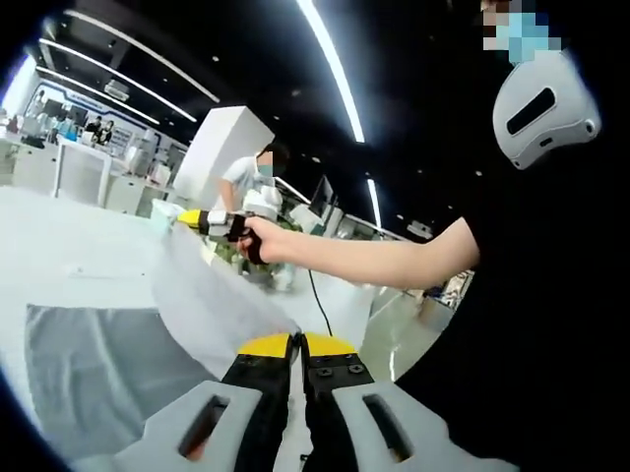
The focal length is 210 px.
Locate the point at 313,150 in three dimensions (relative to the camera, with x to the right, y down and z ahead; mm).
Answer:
(177, -1753, 3886)

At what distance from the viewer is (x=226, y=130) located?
2.957 meters

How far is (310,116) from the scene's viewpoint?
2.857 meters

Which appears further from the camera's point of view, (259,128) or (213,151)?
(259,128)

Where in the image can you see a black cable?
(320, 305)

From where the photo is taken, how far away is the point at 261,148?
12.010ft

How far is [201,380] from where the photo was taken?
0.821 feet

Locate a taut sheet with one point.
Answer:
[207, 305]

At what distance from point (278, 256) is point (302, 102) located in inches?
118.93

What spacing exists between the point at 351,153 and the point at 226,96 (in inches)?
98.85

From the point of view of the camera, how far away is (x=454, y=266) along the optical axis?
0.936 feet

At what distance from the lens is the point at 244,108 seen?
288.7 cm

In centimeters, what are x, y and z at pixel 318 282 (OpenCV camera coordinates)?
(9.2, 28.9, 136.1)

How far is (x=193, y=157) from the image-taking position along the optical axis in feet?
10.495

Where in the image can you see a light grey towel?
(89,364)

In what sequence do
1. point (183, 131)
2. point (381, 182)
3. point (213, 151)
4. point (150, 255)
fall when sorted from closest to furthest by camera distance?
1. point (150, 255)
2. point (213, 151)
3. point (381, 182)
4. point (183, 131)

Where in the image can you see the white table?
(79,246)

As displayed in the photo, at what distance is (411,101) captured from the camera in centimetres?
168.7

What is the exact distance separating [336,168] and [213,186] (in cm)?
250.8

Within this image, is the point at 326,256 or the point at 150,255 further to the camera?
the point at 150,255

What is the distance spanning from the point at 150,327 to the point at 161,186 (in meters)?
2.902
